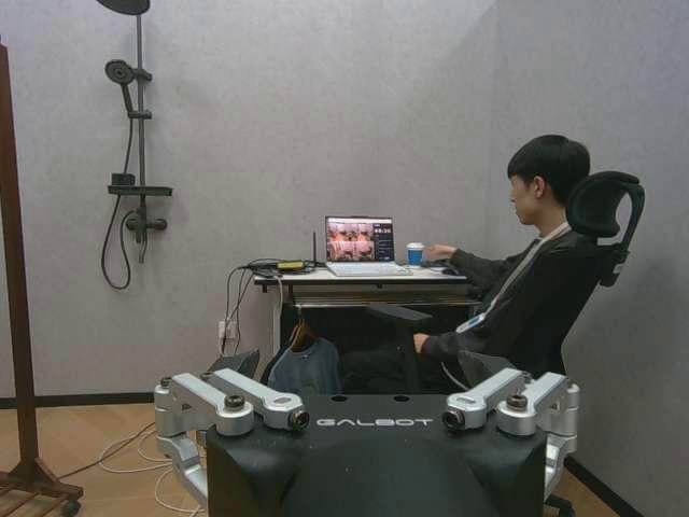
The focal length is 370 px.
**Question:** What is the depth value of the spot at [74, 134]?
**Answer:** 1.64 metres

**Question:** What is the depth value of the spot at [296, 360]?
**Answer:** 1.43 metres

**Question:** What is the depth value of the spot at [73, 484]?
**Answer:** 1.28 metres

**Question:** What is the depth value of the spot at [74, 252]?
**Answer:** 1.68 metres

